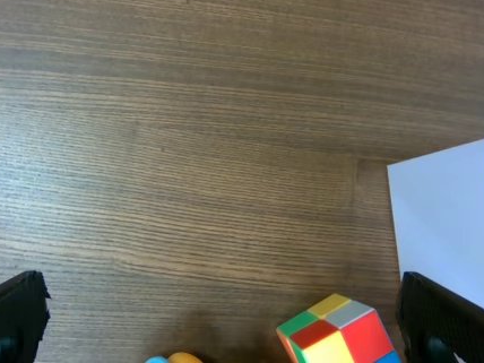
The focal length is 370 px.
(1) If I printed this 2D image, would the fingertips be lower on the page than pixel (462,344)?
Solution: no
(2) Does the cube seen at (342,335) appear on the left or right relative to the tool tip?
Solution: right
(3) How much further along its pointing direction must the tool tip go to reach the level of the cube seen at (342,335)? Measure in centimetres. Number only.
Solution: 6.8
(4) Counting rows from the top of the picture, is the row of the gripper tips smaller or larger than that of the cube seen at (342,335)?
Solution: smaller
